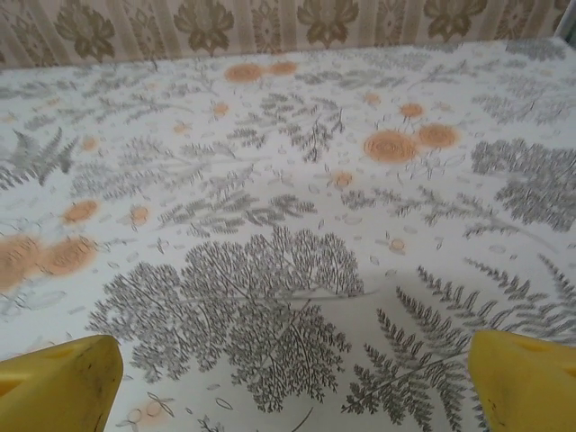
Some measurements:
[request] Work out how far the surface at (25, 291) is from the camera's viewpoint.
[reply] 0.211 m.
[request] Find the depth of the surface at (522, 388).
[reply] 0.074 m.
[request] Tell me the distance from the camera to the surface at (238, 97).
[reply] 0.336 m.
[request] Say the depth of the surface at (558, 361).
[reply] 0.072 m.
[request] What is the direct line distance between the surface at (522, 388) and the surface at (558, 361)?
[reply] 0.009 m.
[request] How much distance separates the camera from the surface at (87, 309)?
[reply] 0.201 m.
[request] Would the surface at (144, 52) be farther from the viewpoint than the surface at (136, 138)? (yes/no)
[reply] Yes.
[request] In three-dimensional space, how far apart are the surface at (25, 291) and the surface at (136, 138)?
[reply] 0.149 m.
